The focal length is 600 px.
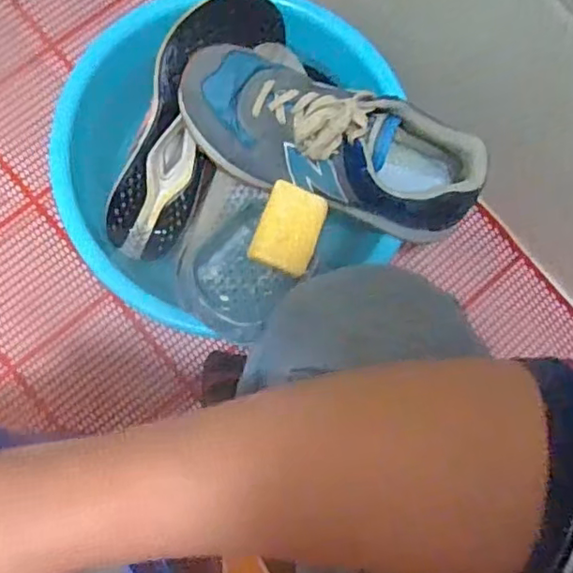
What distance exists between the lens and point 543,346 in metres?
0.738

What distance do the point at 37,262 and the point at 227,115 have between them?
1.030ft

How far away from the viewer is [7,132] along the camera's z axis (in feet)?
2.288

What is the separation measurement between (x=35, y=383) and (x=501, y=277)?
561 mm

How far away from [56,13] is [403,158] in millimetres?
481

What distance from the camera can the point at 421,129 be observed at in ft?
1.648

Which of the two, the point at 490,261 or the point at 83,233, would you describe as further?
the point at 490,261

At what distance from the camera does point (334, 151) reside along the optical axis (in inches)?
19.04

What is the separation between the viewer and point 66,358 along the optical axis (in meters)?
0.663

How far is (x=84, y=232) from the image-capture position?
0.539 meters

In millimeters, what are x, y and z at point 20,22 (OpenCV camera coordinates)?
(-325, -323, 721)

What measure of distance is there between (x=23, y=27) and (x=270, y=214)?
44.3cm

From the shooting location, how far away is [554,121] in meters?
0.604

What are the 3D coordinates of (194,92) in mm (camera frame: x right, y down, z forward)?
(-78, -163, 504)

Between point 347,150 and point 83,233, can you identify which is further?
point 83,233

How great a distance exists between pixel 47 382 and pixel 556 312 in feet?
1.978

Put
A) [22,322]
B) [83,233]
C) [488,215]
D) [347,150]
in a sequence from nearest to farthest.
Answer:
[347,150]
[83,233]
[22,322]
[488,215]

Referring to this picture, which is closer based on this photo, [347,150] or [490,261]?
[347,150]

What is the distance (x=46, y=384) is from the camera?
65.3cm

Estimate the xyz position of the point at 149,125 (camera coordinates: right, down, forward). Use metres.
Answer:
(-0.129, -0.151, 0.559)

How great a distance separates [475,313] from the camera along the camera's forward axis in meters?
0.750

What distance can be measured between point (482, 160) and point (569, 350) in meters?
0.363

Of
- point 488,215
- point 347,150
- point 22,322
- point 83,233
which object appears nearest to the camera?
point 347,150
